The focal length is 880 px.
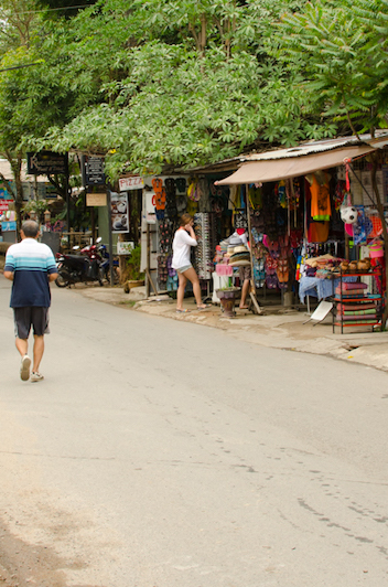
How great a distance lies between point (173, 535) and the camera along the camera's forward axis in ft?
17.1

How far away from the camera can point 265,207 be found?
1719 centimetres

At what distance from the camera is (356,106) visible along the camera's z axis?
1302 centimetres

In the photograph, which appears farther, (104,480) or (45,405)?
(45,405)

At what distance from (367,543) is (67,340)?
9458 millimetres

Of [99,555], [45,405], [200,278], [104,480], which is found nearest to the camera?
[99,555]

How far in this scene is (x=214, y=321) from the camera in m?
16.1

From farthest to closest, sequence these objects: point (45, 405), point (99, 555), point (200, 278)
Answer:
point (200, 278) > point (45, 405) > point (99, 555)

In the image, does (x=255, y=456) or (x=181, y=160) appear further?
(x=181, y=160)

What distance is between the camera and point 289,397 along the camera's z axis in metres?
9.12

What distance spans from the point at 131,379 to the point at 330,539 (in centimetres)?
547

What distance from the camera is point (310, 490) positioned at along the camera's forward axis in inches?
236

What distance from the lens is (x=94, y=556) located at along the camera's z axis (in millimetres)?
4961

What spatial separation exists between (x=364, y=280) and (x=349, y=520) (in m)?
9.28

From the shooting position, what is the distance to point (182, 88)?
18432 mm

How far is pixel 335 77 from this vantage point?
42.6 feet

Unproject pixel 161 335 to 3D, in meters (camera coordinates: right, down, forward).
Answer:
(-0.53, 0.68, 14.45)

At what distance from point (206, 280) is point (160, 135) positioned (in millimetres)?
4202

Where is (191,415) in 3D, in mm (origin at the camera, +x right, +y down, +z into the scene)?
(-25, 1127, 8332)

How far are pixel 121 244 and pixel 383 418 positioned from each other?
54.5 ft

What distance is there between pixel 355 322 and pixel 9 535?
9.15 meters

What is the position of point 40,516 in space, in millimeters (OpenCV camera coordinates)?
(-959, 1383, 5643)

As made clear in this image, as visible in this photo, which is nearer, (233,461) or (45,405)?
(233,461)
